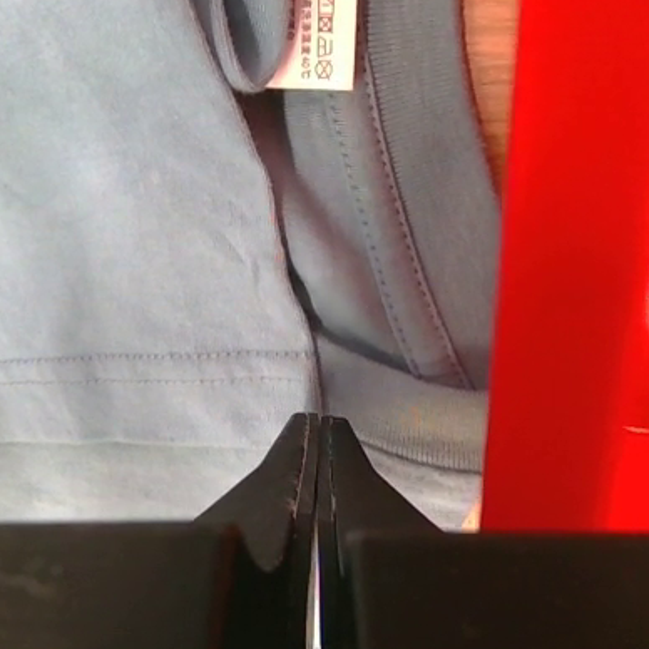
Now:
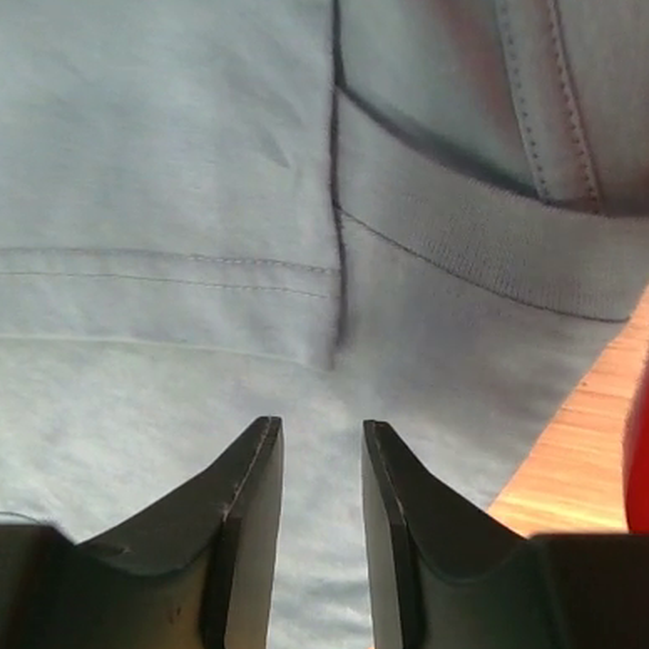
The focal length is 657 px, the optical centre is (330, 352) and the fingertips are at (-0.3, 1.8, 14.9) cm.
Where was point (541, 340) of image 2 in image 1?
[425, 490]
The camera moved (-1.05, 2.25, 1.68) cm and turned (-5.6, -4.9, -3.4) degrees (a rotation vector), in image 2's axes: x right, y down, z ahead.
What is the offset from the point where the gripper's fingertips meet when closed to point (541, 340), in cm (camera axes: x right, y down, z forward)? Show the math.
Match in image 1: (425, 490)
Lens distortion: small
With the camera's turn undone = (425, 490) rotated by (5.6, 4.9, 3.4) degrees = (475, 433)
Disparity in y = 433 - 340 = 93 px
Pixels from centre = 433 - 352 = 81 px
Depth = (focal length * move down - pixels from centre * move ahead) / disparity = (657 * 2.25 - 81 * 1.68) / 93 = (1478.25 - 136.08) / 93 = 1342.17 / 93 = 14.4 cm
Right of the camera = (x - centre x) * depth / focal length = (541 - 330) * 14.4 / 657 = 4.6 cm
Down from the camera = (y - centre y) * depth / focal length = (340 - 352) * 14.4 / 657 = -0.3 cm
From the fingertips = (right, down, depth) - fingertips = (4.6, -0.3, 14.4) - (-0.3, 1.8, 14.9) = (4.9, -2.1, -0.5) cm
If I closed now, would that point be between the fingertips? maybe
